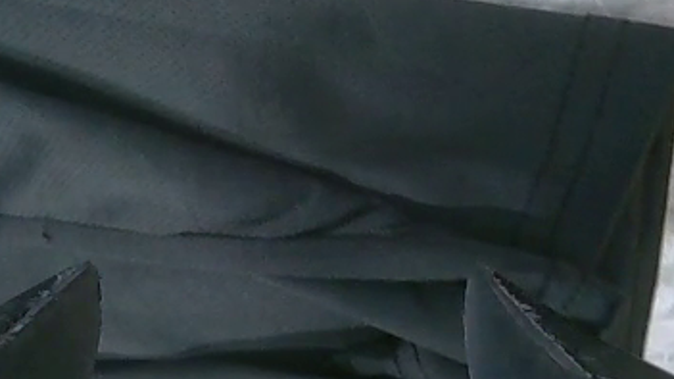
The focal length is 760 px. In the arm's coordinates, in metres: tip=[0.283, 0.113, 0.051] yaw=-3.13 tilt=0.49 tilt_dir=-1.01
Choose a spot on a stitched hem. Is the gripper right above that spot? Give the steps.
Stitched hem: pixel (618, 158)
Going straight down, the gripper lands at: (325, 204)
Offset right in the image ≈ 0.062 m
Offset up in the image ≈ 0.020 m
Image right, in the arm's axes = (cos(yaw), sin(yaw)) = (cos(-3.13), sin(-3.13)) = (-1.000, -0.012)
Image up, in the arm's axes = (-sin(yaw), cos(yaw)) = (0.012, -1.000)
Move = offset right × image right + offset up × image up = 0.062 × (-1.000, -0.012) + 0.020 × (0.012, -1.000) = (-0.062, -0.021) m
Target = tip + move = (0.283, 0.113) + (-0.062, -0.021) = (0.221, 0.092) m
Length of the move = √((-0.062)² + (-0.021)²) = 0.065 m
Lined up (within 0.02 m)? 0.065 ≥ 0.02, so no
